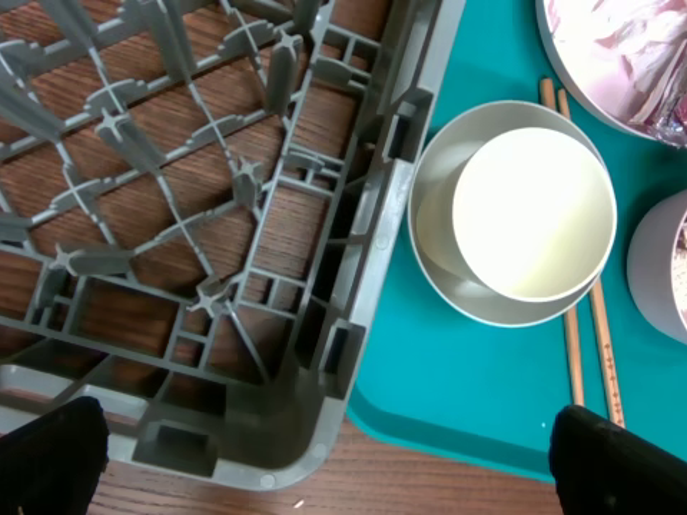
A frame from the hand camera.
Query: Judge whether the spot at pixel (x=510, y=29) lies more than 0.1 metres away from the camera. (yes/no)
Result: Yes
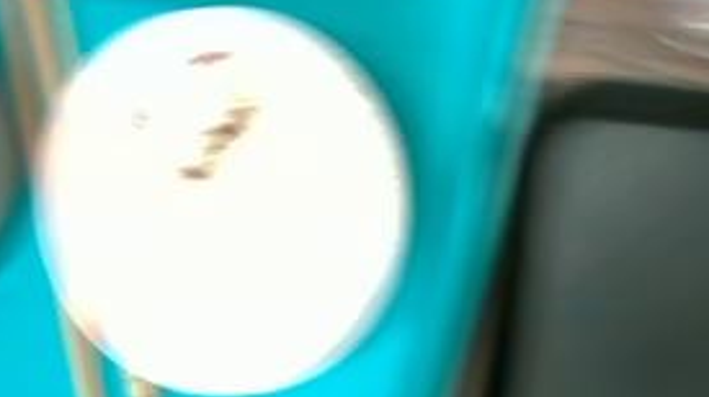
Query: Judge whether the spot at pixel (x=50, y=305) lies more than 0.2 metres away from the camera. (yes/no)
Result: Yes
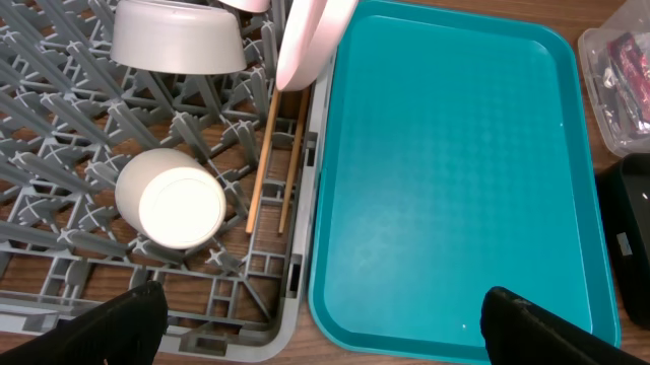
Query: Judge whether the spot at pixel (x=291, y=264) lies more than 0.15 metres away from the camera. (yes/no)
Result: Yes
